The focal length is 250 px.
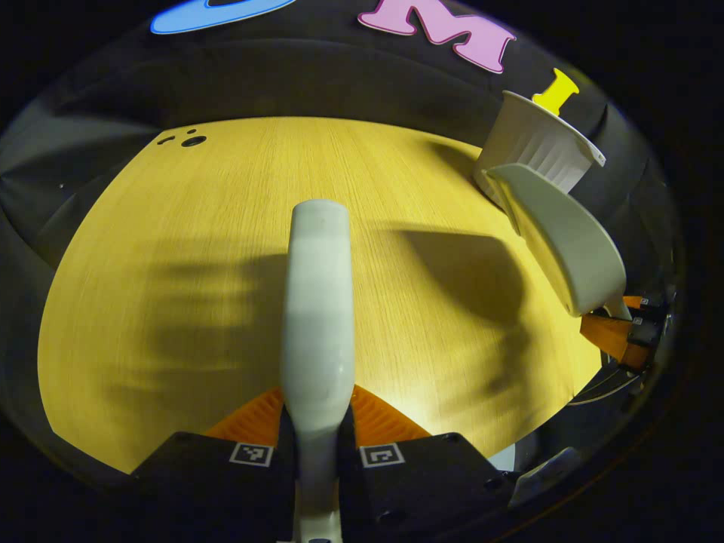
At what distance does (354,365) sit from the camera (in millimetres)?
110

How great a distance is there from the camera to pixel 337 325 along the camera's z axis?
109 mm

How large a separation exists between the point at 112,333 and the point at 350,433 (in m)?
0.241

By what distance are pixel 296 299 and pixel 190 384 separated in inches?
5.47

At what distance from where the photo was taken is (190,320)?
16.8 centimetres

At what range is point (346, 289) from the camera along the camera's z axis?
121 mm

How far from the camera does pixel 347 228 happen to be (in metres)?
0.141

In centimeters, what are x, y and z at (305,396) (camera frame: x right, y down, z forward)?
(-2.3, 6.3, 9.2)

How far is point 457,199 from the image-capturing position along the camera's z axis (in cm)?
36.2

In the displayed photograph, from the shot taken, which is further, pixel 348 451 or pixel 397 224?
pixel 397 224

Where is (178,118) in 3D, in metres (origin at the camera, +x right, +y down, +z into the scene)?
(-0.423, -0.449, 0.349)

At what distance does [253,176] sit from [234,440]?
0.343 metres

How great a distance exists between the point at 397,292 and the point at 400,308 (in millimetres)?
19

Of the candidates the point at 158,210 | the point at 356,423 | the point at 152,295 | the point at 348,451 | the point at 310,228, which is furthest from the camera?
the point at 158,210

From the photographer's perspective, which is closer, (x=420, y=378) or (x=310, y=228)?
(x=310, y=228)

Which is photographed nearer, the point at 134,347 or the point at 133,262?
the point at 134,347

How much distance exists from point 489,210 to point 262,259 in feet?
1.238

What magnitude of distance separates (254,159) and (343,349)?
1.182ft

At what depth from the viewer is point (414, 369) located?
194 millimetres

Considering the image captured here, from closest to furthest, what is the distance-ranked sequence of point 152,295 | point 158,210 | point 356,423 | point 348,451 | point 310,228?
1. point 348,451
2. point 356,423
3. point 310,228
4. point 152,295
5. point 158,210

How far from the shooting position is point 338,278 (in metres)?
0.120

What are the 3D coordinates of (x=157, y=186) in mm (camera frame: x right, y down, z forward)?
(-303, -155, 248)

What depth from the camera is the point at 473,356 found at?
0.215 m
